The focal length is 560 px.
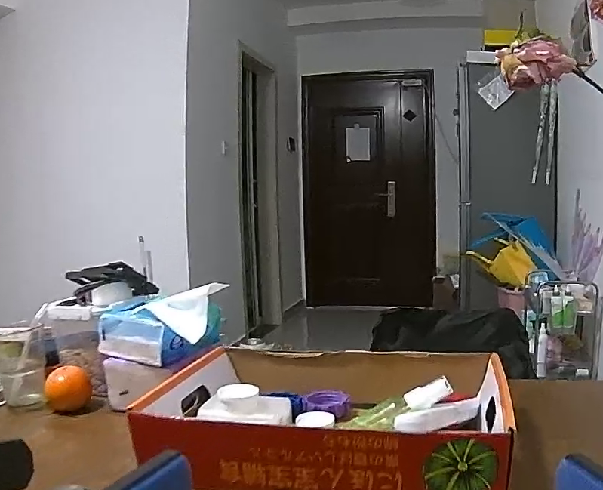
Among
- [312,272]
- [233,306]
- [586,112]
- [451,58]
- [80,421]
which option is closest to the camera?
[80,421]

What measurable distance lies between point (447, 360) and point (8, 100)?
3.453m

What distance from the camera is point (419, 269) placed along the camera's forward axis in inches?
187.85

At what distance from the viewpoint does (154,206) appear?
2.959m

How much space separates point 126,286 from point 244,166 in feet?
10.734

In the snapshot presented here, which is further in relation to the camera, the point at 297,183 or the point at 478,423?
the point at 297,183

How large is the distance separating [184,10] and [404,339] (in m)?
2.206

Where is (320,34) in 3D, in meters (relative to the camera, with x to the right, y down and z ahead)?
(0.125, -1.895, 4.808)

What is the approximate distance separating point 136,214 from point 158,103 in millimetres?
604

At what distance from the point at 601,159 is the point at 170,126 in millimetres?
2103

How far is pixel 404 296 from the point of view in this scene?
15.803 feet

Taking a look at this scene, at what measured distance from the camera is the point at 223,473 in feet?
1.433

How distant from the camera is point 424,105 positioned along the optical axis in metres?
4.657

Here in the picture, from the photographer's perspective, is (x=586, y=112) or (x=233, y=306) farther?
(x=233, y=306)

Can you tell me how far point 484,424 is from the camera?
0.504 metres

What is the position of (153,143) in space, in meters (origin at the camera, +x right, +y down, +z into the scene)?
(-0.801, -0.559, 2.938)

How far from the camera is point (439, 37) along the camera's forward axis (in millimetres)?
4551

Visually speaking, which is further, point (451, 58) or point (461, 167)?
point (451, 58)

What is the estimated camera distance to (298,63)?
4888 mm

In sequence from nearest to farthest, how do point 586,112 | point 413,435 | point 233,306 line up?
1. point 413,435
2. point 586,112
3. point 233,306

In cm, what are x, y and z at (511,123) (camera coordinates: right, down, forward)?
(113.3, -69.9, 291.6)

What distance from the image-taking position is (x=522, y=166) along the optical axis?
292.2 centimetres

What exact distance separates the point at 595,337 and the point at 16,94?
3428 millimetres
